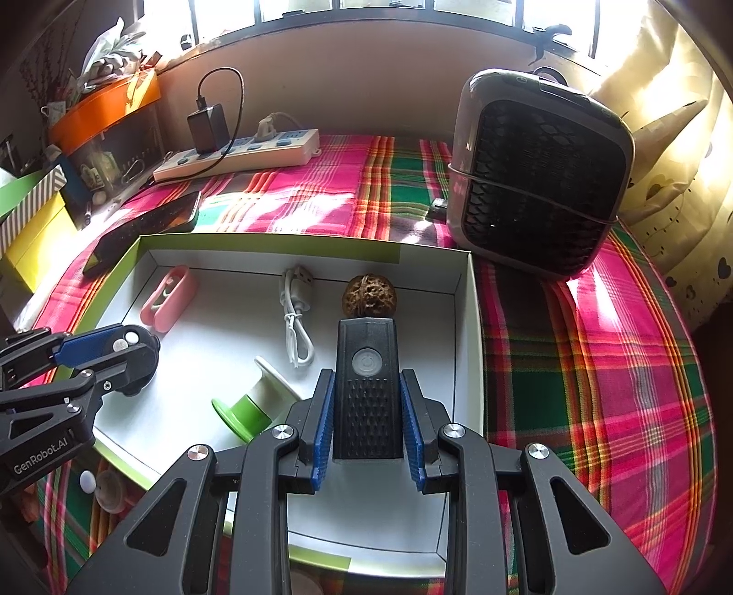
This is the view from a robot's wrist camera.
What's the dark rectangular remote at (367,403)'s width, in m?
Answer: 0.025
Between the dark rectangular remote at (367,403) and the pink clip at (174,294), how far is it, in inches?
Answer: 5.6
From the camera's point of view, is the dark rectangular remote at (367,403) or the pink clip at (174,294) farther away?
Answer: pink clip
